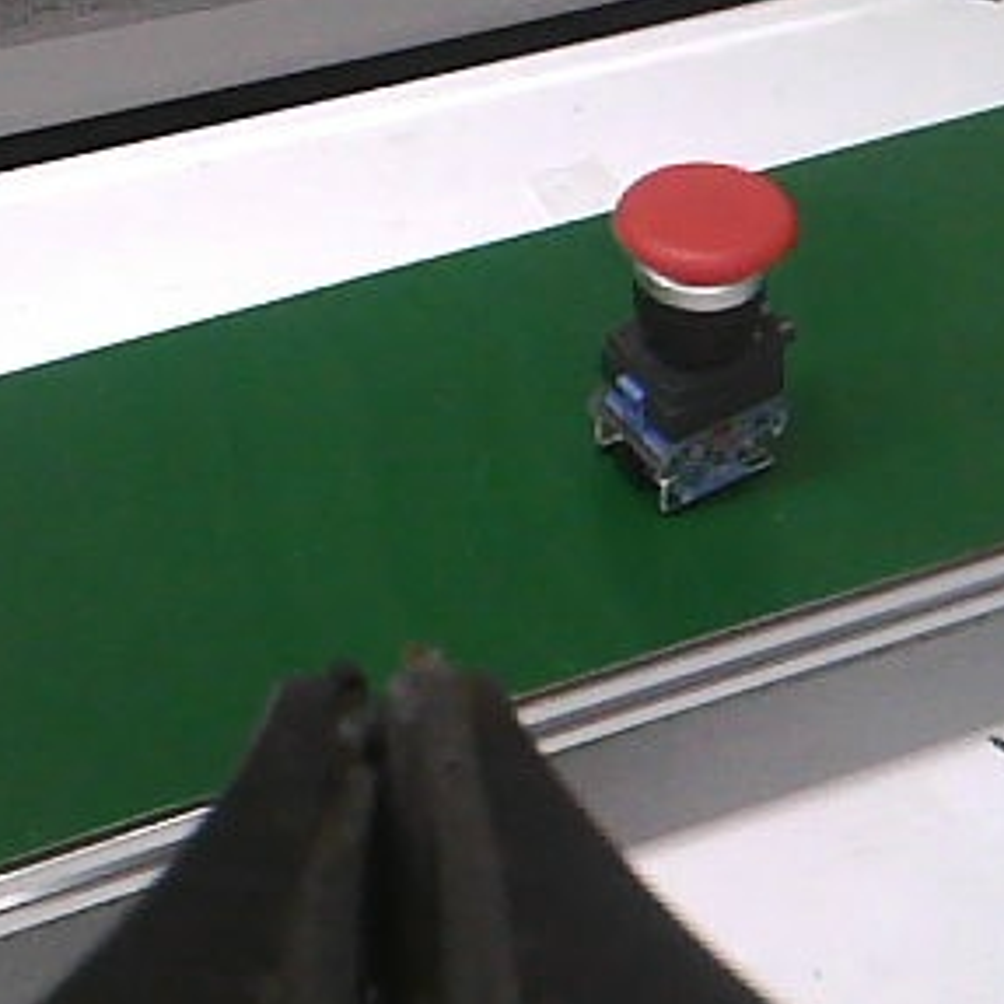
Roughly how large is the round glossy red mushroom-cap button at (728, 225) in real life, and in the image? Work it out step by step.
Real span ≈ 3.6 cm
Endpoints: (617, 225), (795, 225)
Span in the image = 795 - 617 = 178 px
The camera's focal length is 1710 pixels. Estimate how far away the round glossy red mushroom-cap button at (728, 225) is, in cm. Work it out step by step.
Distance from the camera = focal length * real span / span in the image = 1710 * 3.6 / 178 = 34.6 cm
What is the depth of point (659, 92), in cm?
64.7
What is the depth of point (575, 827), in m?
0.094
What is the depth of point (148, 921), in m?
0.085
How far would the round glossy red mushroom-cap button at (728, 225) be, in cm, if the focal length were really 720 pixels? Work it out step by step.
Distance from the camera = focal length * real span / span in the image = 720 * 3.6 / 178 = 14.6 cm
